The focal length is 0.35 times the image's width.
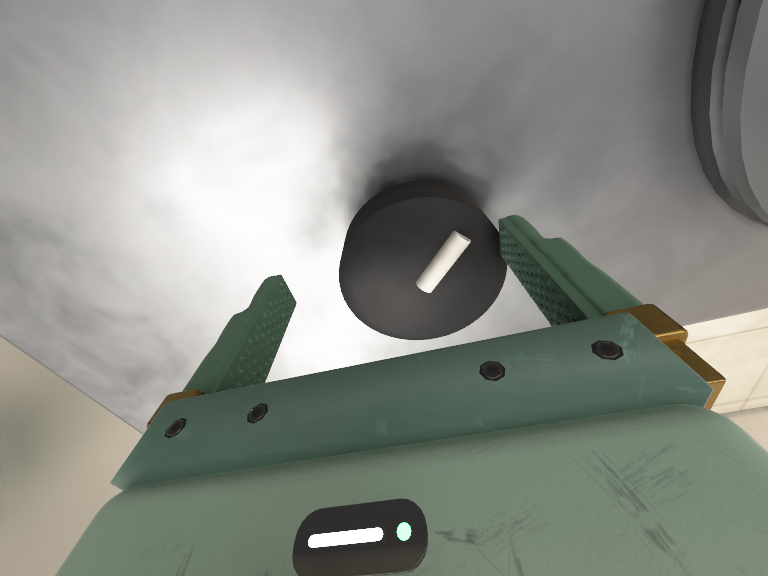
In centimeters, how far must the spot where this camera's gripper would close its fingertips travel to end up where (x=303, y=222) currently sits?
5.9

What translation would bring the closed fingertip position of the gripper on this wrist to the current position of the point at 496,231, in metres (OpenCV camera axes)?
(0.052, -0.015, -0.008)

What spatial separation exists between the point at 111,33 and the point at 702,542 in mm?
220

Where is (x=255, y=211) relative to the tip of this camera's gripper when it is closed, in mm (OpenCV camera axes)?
(-75, -31, 16)

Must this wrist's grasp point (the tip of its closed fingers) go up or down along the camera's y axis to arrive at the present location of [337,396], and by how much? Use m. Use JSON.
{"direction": "down", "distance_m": 0.035}

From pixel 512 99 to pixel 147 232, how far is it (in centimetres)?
21.0

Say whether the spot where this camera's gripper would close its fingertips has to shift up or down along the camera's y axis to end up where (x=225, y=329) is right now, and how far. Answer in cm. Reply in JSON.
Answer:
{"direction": "down", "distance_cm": 2.9}

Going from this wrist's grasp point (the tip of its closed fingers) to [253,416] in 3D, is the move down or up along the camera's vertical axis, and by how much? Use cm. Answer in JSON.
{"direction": "down", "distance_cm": 4.0}

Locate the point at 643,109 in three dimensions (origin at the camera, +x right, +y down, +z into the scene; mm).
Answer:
(125, -86, 142)

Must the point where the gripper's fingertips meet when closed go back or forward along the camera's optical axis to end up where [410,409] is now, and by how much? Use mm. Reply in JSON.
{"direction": "back", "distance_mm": 97}

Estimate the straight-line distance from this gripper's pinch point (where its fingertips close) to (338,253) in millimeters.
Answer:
45

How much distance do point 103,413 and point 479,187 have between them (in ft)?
4.085

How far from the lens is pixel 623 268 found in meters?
0.193

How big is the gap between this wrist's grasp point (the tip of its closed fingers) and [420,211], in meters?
0.032

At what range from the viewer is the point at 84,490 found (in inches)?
31.94

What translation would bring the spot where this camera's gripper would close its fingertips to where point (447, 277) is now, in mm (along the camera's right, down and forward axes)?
(30, 7, 0)

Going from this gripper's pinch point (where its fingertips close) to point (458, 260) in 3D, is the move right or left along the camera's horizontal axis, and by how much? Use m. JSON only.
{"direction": "right", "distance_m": 0.034}

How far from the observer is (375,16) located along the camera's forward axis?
0.122 meters

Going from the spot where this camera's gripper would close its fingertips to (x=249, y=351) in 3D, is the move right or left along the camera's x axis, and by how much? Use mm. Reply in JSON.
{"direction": "left", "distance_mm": 54}

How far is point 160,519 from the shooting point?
0.050m
